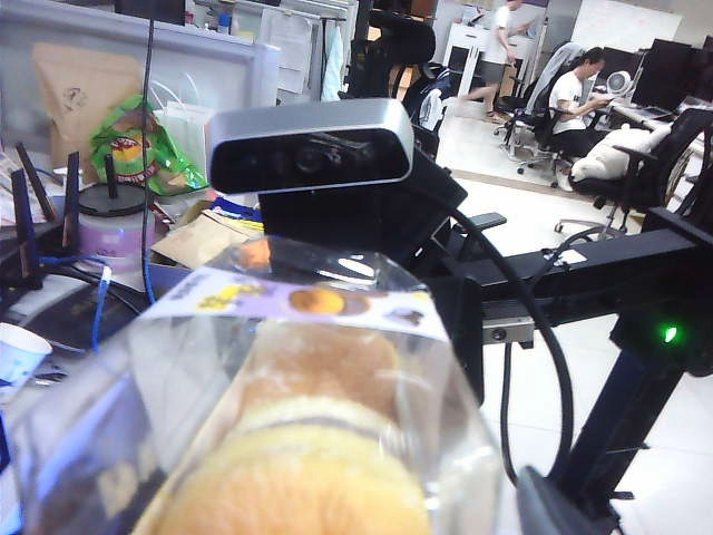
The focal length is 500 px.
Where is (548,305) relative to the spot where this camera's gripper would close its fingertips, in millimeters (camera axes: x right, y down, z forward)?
(138, -12, 262)

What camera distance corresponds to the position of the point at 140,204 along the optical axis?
3.134ft

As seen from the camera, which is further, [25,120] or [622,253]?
[25,120]

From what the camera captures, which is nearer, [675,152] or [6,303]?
[6,303]

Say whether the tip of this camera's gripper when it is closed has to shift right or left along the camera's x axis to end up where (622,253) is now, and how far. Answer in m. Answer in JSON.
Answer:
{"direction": "right", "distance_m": 0.193}

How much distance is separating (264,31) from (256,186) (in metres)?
2.397

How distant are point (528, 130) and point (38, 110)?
4.635 m

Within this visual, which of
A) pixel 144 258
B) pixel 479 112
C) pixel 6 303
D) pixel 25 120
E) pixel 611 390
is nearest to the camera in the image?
pixel 611 390

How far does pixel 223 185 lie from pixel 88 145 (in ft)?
3.346

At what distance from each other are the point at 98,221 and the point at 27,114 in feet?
1.583

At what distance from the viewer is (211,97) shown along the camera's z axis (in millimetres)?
1129

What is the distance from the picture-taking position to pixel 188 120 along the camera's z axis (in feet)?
3.425

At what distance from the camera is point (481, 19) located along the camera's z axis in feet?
17.096

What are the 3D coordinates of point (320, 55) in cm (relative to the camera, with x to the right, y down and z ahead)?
(-22.3, -104.3, 247.6)

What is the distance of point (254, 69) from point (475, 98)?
483.6cm

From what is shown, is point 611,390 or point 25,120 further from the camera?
point 25,120

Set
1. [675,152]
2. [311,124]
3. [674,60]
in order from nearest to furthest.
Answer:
[311,124] < [675,152] < [674,60]

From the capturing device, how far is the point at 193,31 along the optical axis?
1073 mm

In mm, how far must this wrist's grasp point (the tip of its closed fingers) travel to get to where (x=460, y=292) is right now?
132

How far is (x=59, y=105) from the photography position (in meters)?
1.036

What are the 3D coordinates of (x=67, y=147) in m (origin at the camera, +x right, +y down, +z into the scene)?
(-0.626, -0.254, 1.066)

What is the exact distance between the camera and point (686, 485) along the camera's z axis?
161.6cm

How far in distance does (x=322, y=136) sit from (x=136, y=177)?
0.957m

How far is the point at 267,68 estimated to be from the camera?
3.636ft

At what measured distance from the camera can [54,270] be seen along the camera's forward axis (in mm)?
798

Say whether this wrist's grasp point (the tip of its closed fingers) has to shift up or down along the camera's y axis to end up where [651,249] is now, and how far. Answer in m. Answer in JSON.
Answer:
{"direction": "up", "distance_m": 0.052}

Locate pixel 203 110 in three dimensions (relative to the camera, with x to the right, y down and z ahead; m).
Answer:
(-0.350, -0.340, 1.094)
